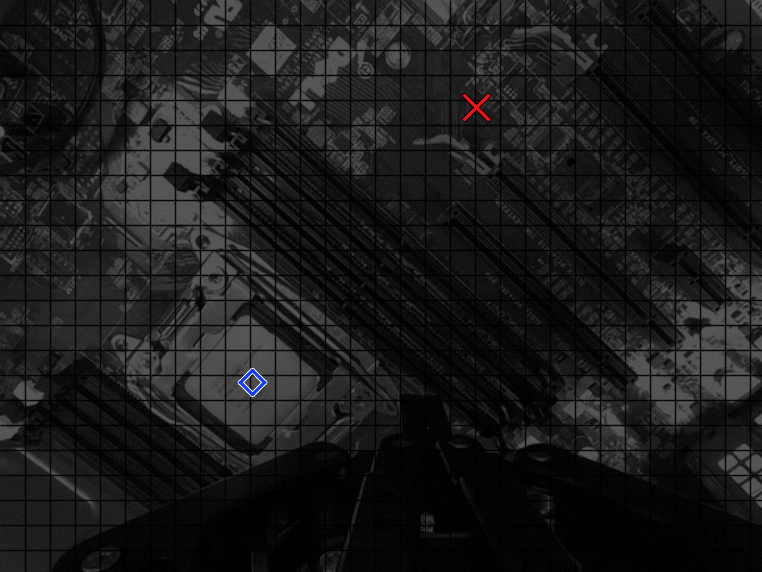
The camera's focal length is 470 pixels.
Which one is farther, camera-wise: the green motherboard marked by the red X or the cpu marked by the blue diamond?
the cpu

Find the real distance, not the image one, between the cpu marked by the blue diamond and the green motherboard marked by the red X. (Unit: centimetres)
12.5 centimeters

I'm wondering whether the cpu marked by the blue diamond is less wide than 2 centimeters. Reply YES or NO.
NO

